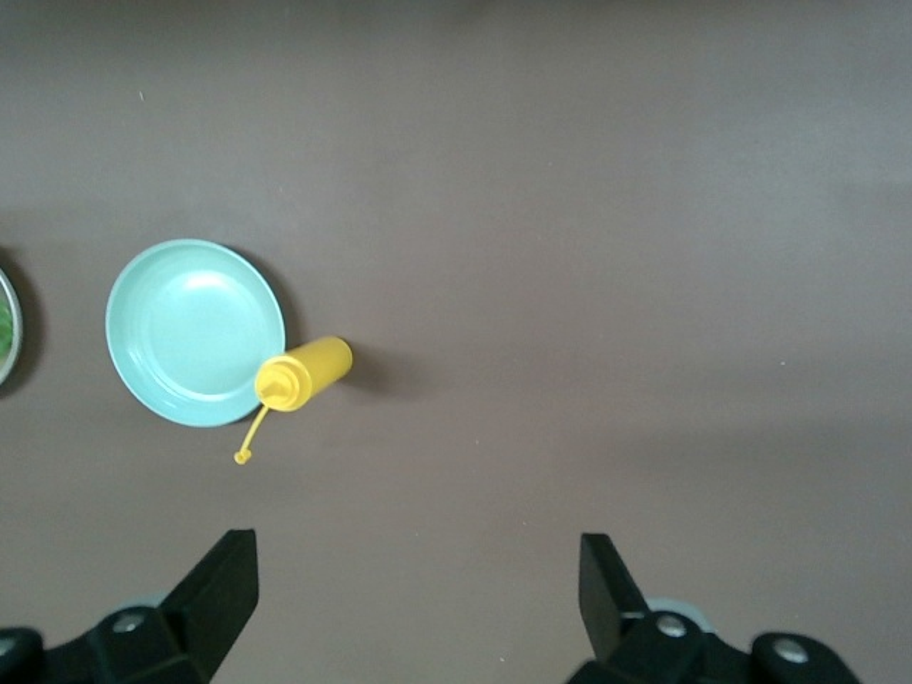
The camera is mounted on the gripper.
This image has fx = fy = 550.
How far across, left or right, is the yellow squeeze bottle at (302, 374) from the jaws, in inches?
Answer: 4.5 inches left
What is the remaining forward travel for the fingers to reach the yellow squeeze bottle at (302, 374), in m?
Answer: about 0.293 meters
